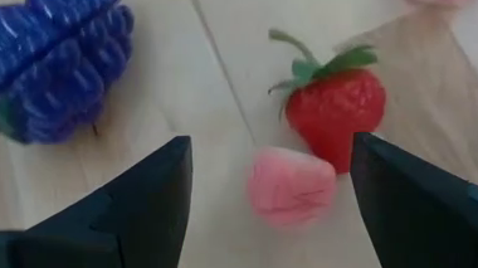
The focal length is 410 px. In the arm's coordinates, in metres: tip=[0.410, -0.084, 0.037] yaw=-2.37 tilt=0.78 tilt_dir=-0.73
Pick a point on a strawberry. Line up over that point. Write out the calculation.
Strawberry: at (337, 96)
Spot straight below the gripper: (268, 166)
Gap right in the image ≈ 0.022 m
Gap up in the image ≈ 0.019 m
Image right, in the arm's axes = (cos(yaw), sin(yaw)) = (cos(-2.37), sin(-2.37)) = (-0.717, -0.697)
Image up, in the arm's axes = (-sin(yaw), cos(yaw)) = (0.697, -0.717)
Move = gap right × image right + gap up × image up = 0.022 × (-0.717, -0.697) + 0.019 × (0.697, -0.717) = (-0.003, -0.029) m
Target = tip + move = (0.410, -0.084) + (-0.003, -0.029) = (0.407, -0.113) m
Length of the move = √((-0.003)² + (-0.029)²) = 0.029 m
Already lined up (within 0.02 m)? 0.029 ≥ 0.02, so no
